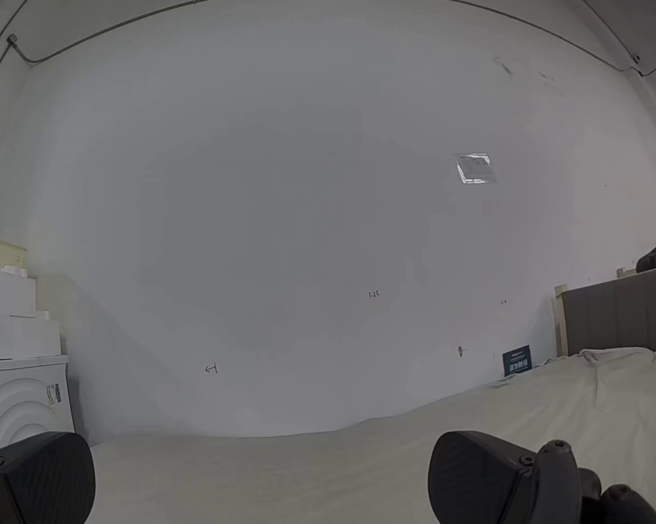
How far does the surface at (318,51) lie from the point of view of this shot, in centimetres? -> Roughly 143.5 centimetres from the viewpoint.
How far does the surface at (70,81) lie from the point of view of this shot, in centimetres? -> Roughly 124.7 centimetres from the viewpoint.
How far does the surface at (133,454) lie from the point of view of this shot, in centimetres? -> Roughly 67.3 centimetres from the viewpoint.
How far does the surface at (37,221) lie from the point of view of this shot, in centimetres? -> Roughly 103.4 centimetres from the viewpoint.
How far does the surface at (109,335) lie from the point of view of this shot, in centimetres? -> Roughly 97.8 centimetres from the viewpoint.
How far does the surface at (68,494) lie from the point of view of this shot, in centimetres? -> Roughly 4.5 centimetres from the viewpoint.
